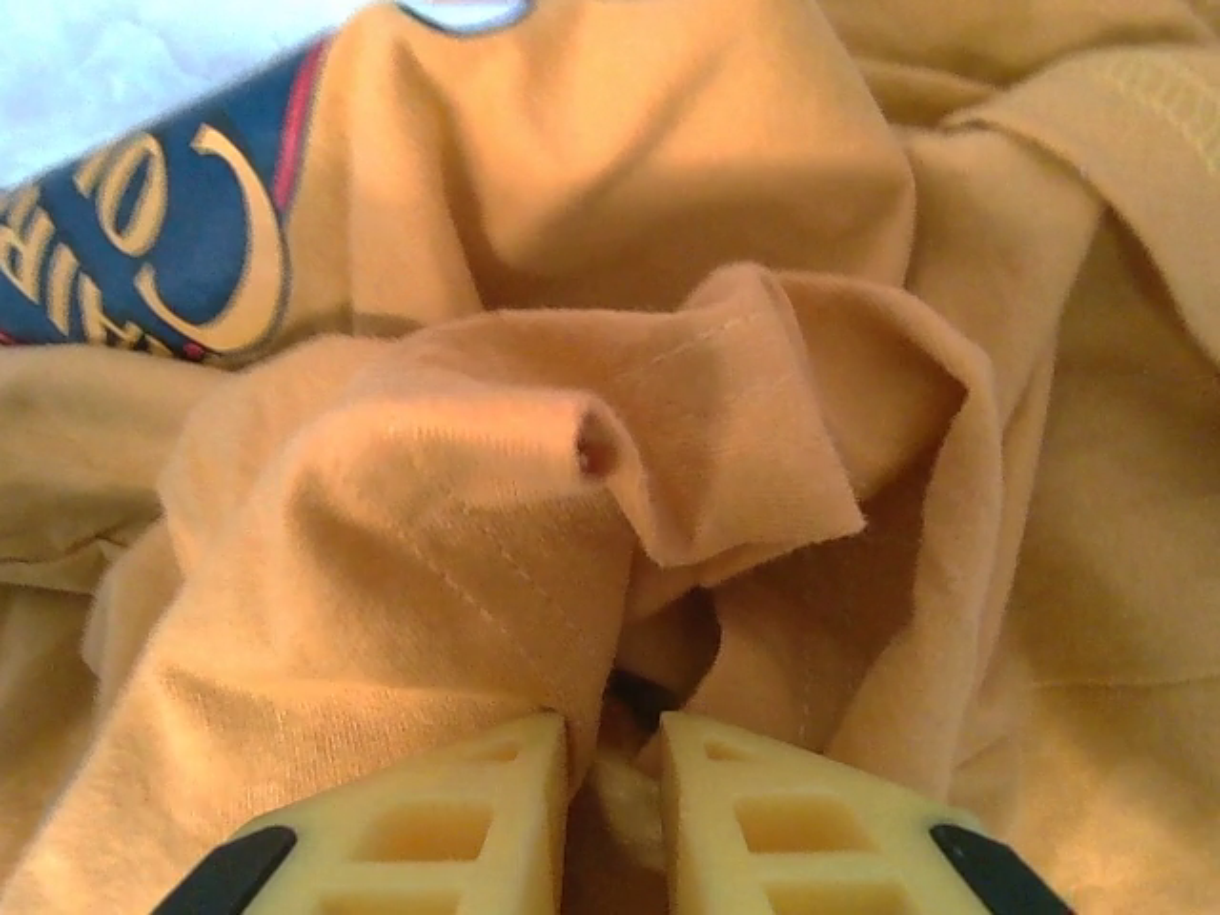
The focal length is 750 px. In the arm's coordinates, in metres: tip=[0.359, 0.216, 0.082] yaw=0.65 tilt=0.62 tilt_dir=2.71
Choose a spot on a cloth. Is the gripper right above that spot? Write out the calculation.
Cloth: at (748, 357)
Going straight down, the gripper lands at: (615, 748)
Error right in the picture ≈ 0.019 m
Error up in the picture ≈ 0.045 m
Picture right, in the arm's axes = (cos(yaw), sin(yaw)) = (cos(0.65), sin(0.65)) = (0.796, 0.605)
Picture up, in the arm's axes = (-sin(yaw), cos(yaw)) = (-0.605, 0.796)
Move = error right × picture right + error up × picture up = 0.019 × (0.796, 0.605) + 0.045 × (-0.605, 0.796) = (-0.012, 0.047) m
Goal = tip + move = (0.359, 0.216) + (-0.012, 0.047) = (0.347, 0.263) m
Distance to move = √((-0.012)² + 0.047²) = 0.049 m
Lined up (within 0.02 m)? 0.049 ≥ 0.02, so no
